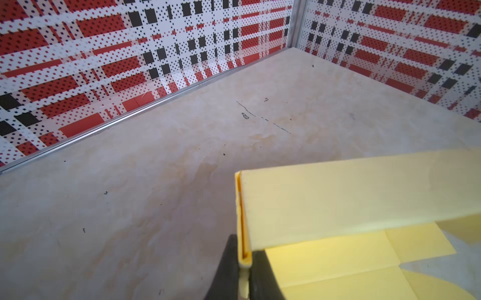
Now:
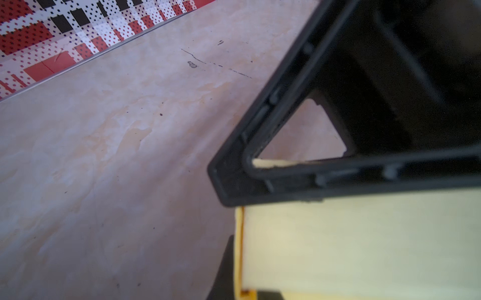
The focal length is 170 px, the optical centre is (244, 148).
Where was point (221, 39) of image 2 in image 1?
[266, 97]
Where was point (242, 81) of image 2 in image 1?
[284, 135]
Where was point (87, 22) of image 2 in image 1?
[169, 72]
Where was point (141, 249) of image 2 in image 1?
[216, 256]
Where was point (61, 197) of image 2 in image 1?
[159, 207]
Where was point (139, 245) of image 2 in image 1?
[214, 253]
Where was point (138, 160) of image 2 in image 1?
[210, 188]
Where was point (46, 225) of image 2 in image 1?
[151, 226]
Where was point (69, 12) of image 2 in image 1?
[160, 66]
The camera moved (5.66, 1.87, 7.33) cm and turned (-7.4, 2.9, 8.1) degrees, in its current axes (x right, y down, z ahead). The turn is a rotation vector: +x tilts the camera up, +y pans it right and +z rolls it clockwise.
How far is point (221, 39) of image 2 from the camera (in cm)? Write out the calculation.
Match in image 1: (266, 97)
Lens distortion: small, but non-square pixels can throw off triangulation
Depth by eye ≈ 31.4 cm
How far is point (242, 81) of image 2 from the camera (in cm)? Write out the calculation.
Match in image 1: (284, 135)
Lens distortion: small
With the camera's turn undone = (284, 135) rotated by (7.4, -2.9, -8.1) degrees = (272, 108)
Shift in x = 272 - 242 = 30 px
Pixels from centre = 272 - 244 = 28 px
Depth = (focal length * move right - pixels from centre * move ahead) / shift = (170 * 5.66 - 28 * 7.33) / 30 = (962.2 - 205.24) / 30 = 756.96 / 30 = 25.2 cm
